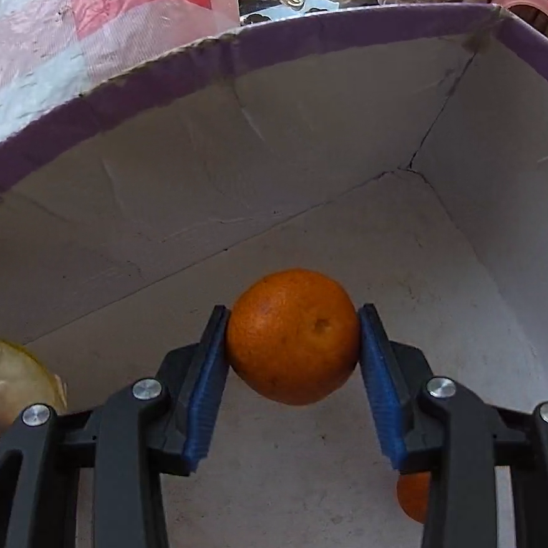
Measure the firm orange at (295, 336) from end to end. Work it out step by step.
Physical size: about 3.8 cm
Edge pixels: (227, 336), (359, 336)
Size in pixels = 359 - 227 = 132 px
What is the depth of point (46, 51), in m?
0.097
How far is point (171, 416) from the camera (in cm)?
7.3
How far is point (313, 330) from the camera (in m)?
0.100
